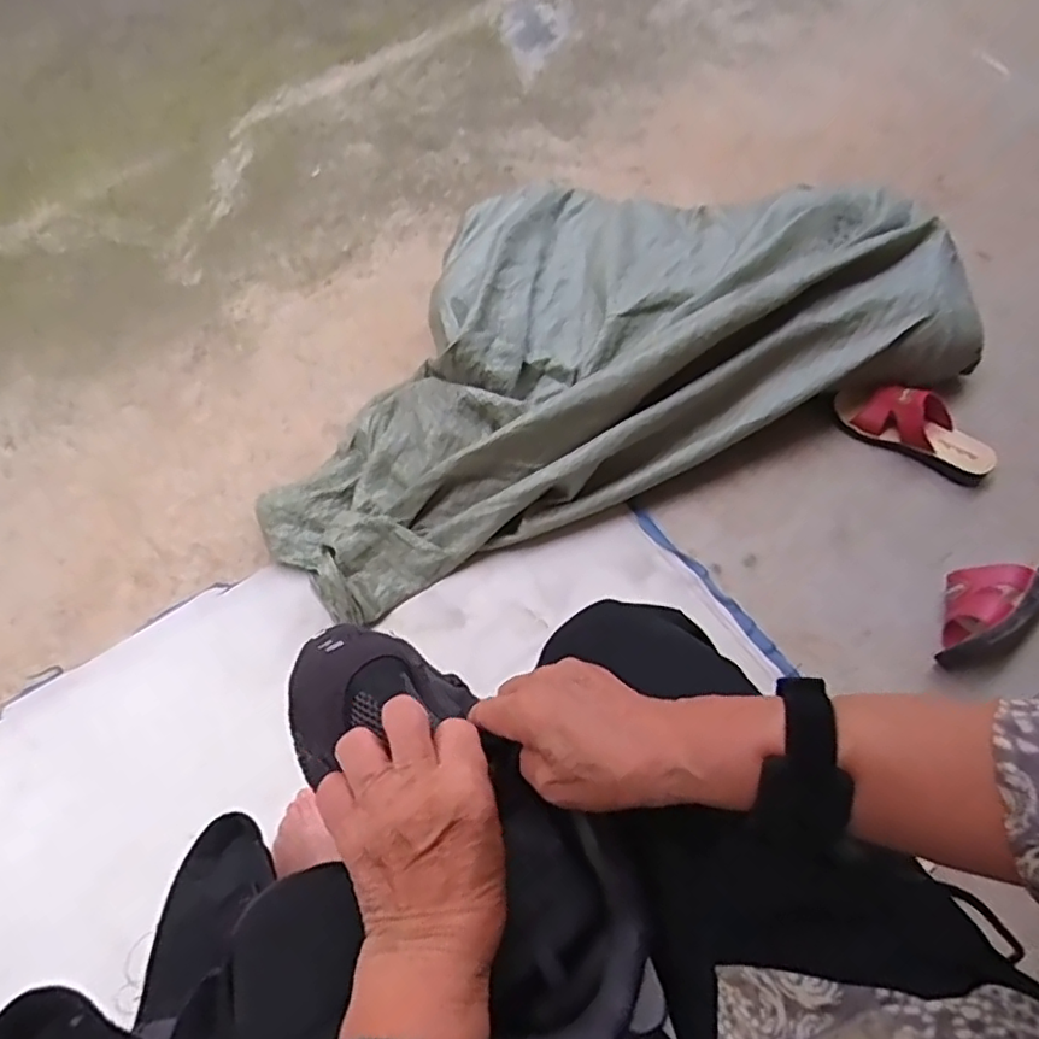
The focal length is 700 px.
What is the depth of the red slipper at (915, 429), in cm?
104.9
